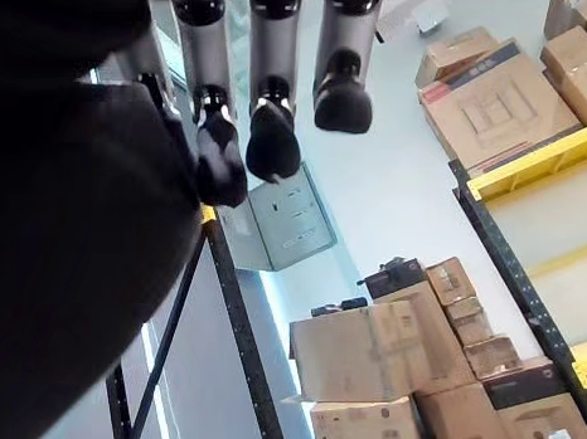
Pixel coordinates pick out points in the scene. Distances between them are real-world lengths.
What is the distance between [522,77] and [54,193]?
60.12 inches

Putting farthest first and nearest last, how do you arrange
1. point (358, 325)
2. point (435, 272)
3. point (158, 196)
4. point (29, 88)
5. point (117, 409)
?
point (435, 272) > point (358, 325) > point (117, 409) > point (158, 196) > point (29, 88)

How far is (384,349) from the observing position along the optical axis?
1.194m

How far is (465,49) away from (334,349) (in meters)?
1.057

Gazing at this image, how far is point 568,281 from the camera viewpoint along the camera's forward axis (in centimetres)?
148.2

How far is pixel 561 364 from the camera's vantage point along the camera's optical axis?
1208 mm

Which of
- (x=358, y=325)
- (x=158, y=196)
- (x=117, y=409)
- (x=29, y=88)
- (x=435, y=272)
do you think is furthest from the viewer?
(x=435, y=272)

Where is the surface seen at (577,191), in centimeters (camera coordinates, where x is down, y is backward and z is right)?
(-9.3, -149.8, 94.0)

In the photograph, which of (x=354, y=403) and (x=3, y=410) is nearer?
(x=3, y=410)

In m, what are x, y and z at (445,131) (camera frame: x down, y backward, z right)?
(-0.292, -1.413, 0.492)

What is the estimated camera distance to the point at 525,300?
1.225m

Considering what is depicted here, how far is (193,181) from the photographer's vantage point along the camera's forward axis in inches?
4.03

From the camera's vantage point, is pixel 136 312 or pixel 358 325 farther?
pixel 358 325

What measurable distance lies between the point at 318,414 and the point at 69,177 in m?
1.357

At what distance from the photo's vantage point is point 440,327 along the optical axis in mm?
1454

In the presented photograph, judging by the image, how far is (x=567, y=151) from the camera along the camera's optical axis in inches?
50.93

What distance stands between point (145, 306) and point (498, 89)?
149.5 centimetres

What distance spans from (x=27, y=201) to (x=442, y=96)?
151.2cm

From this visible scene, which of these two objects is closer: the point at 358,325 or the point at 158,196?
the point at 158,196

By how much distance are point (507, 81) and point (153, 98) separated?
1.496 meters

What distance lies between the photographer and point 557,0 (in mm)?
1270

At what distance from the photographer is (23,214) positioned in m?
0.071

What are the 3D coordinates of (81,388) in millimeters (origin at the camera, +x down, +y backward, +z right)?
(39, -85, -49)
